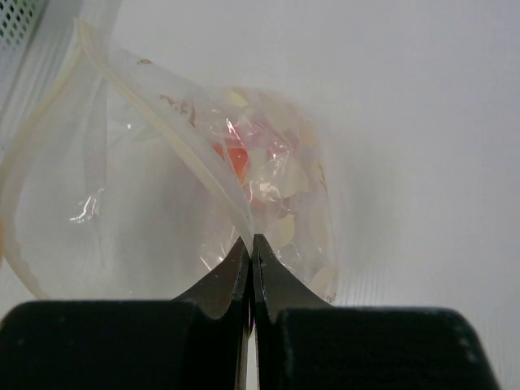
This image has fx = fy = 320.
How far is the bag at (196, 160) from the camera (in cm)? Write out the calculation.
Physical size: about 33.3 cm
Edges: (5, 158), (320, 162)
Size in the image = sqrt((320 - 5)^2 + (162 - 158)^2) = 315 px
Depth = focal length * physical size / size in the image = 320 * 33.3 / 315 = 33.8 cm
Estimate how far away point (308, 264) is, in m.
0.29
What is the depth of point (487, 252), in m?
0.29
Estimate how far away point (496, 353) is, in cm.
26.3
